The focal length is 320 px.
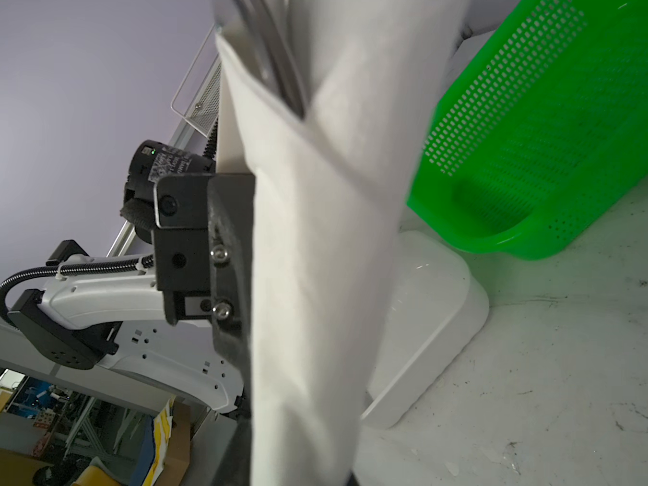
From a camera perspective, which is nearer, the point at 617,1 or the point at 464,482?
the point at 464,482

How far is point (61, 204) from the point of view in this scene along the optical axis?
1.903 ft

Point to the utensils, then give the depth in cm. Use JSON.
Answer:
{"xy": [263, 35], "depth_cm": 5.3}

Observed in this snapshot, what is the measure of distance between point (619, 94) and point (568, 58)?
0.342 feet

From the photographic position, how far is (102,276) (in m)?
0.290

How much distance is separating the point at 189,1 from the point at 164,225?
24.91 inches

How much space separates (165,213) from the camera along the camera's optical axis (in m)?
0.122

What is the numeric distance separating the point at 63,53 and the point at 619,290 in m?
0.832

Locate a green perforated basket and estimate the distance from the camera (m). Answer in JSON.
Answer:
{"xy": [571, 121], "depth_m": 0.449}

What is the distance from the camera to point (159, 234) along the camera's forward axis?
125 mm

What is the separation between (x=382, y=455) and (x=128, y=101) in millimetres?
692

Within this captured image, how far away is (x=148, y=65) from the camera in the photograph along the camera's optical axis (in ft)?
1.877

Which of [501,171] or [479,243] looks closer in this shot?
[479,243]

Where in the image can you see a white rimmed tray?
(437,319)

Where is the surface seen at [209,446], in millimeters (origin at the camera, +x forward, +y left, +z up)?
(730, 276, -457)

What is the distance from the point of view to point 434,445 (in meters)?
0.376

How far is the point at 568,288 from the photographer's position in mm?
362

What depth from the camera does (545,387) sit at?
1.093ft

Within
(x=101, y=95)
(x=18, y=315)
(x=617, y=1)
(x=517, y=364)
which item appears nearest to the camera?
(x=18, y=315)

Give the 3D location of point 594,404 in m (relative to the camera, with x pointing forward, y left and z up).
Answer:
(0.303, -0.223, -0.127)

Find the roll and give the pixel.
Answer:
[312,295]
